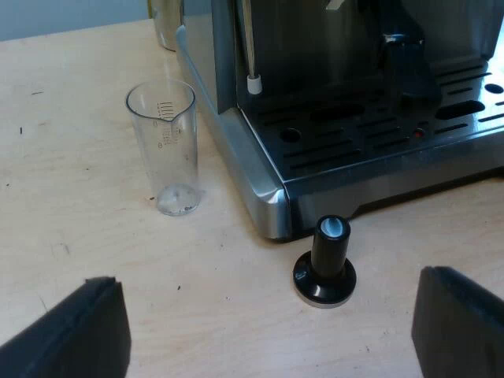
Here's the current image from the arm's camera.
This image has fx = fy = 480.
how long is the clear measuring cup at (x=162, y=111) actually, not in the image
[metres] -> approximately 0.120m
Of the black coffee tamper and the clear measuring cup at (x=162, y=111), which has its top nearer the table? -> the black coffee tamper
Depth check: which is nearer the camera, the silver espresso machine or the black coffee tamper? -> the black coffee tamper
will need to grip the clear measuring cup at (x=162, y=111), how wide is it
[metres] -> approximately 0.047m
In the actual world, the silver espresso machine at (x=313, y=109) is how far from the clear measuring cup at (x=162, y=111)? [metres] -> approximately 0.145m
